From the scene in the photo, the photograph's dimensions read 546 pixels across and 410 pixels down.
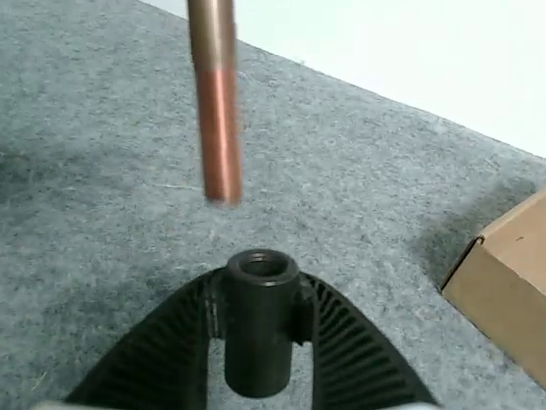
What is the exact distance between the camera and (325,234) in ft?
0.944

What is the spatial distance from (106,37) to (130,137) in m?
0.174

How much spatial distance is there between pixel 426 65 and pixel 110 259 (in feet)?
1.089

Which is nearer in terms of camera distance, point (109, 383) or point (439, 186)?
point (109, 383)

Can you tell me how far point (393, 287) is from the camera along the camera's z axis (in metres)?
0.264

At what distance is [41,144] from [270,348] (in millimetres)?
258

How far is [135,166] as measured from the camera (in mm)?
305

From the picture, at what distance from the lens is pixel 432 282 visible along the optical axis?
0.894 feet

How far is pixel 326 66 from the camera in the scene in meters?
0.458

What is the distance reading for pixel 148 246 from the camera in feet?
0.841

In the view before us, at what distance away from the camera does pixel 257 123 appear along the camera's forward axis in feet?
1.223

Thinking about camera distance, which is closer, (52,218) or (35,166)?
(52,218)

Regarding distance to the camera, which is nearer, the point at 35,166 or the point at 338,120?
the point at 35,166

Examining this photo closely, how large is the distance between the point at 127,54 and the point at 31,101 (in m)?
0.113

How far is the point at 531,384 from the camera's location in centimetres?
23.2

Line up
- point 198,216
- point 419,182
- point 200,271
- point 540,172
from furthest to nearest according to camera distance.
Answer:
point 540,172 > point 419,182 > point 198,216 > point 200,271

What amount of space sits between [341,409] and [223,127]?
57 mm

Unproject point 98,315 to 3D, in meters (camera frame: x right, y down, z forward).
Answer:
(-0.085, 0.054, 0.220)

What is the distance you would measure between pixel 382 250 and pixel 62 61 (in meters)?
0.318

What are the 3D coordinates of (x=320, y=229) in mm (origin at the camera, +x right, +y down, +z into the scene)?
(31, 16, 291)

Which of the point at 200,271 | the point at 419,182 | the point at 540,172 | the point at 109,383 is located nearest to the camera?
the point at 109,383

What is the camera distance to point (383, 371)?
0.087 metres

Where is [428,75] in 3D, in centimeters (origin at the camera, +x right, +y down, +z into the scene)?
(14.9, -12.5, 41.8)
